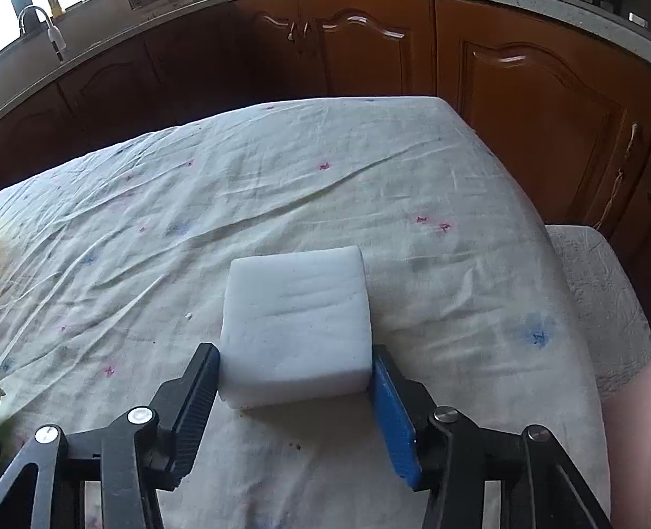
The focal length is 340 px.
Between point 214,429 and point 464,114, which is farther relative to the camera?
point 464,114

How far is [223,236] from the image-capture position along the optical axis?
0.602 ft

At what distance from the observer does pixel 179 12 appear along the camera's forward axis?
2.882 ft

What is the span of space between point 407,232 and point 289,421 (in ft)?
0.342

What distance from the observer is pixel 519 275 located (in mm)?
139

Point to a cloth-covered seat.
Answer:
(597, 283)

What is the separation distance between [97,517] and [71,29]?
1.731m

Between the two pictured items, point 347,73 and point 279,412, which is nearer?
point 279,412

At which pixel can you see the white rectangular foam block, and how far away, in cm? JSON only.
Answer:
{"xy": [296, 320], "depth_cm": 12.1}

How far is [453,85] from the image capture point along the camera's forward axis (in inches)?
22.71

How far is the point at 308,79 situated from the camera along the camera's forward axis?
935 millimetres

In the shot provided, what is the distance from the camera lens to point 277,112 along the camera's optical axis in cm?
27.1

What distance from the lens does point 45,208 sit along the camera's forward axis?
251 mm

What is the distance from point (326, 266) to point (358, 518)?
9.7 centimetres

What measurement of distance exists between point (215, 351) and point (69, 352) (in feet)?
0.361

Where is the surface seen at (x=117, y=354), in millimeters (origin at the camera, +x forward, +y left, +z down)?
(141, 104, 46)

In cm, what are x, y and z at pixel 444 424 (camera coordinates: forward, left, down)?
(7.4, -3.1, 4.0)

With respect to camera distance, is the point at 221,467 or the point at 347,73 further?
the point at 347,73

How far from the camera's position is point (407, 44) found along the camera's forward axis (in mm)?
592
